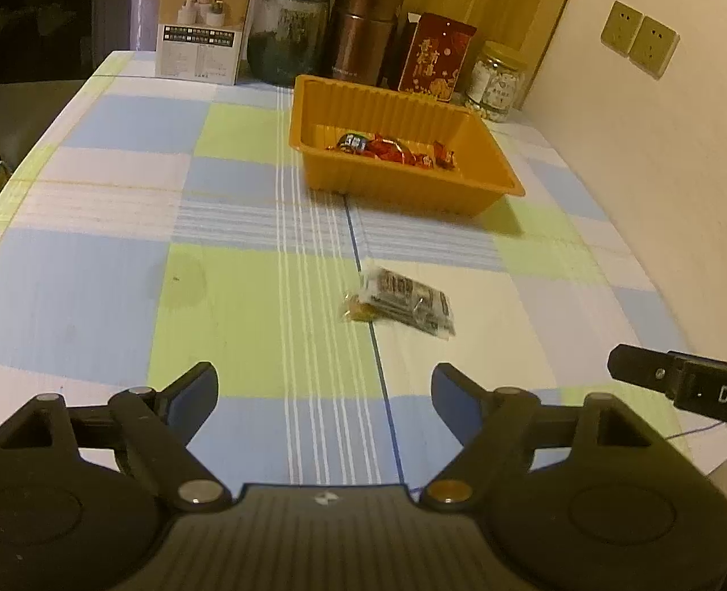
Depth-wise, which is further back, the spot at pixel (150,222) or the spot at pixel (184,122)? -> The spot at pixel (184,122)
Report the depth value at the spot at pixel (216,198). (Unit: centimeters) -> Around 40.8 cm
How distant is the spot at pixel (298,34) from the spot at pixel (477,87) in centimeters? -> Around 35.1 cm
